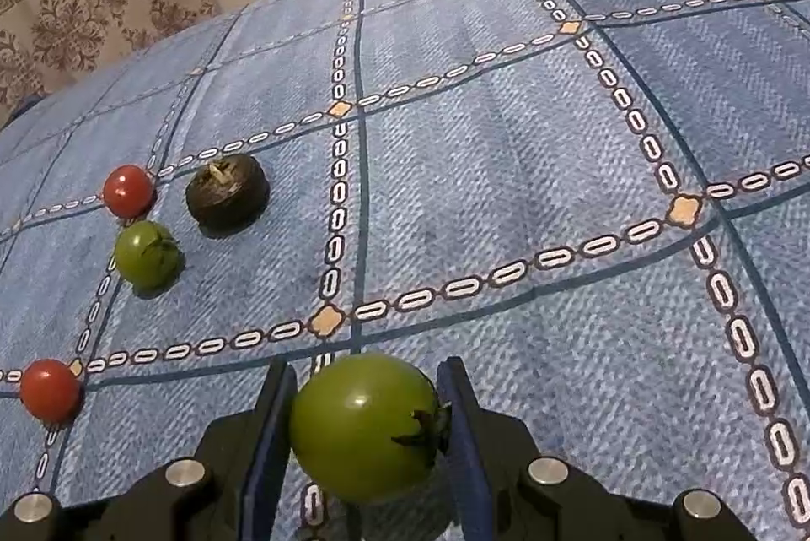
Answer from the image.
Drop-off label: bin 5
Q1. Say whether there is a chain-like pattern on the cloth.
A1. Yes, the cloth has chain-like lines running across it.

Q2. Width across the dark brown fruit seen at (228, 190), please. I need it in cm.
A2. 3.8 cm.

Q3. At what distance from the camera does the green tomato seen at (363, 436) appear in cm?
A3. 9.9 cm.

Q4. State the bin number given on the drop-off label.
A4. The drop-off label says bin 5.

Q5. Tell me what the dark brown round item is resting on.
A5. The dark brown round item is on the blue patterned cloth.

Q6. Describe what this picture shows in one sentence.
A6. A black gripper is closed around a green tomato above a blue patterned cloth, with two small red round fruits, another green one and a dark brown one lying farther off.

